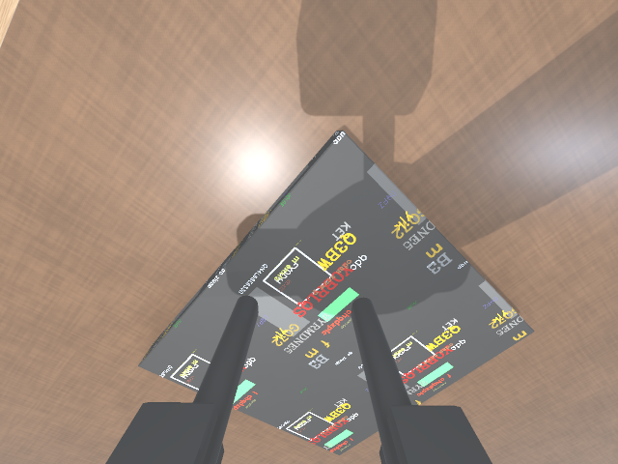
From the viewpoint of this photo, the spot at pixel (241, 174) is 151 millimetres away.
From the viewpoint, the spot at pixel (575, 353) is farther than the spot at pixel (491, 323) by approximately 56 millimetres.
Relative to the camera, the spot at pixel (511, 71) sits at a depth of 136 millimetres.
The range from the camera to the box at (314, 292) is 162 millimetres.
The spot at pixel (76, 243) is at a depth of 163 millimetres.
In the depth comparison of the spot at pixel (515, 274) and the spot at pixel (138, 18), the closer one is the spot at pixel (138, 18).
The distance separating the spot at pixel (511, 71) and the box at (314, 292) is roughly 180 millimetres.
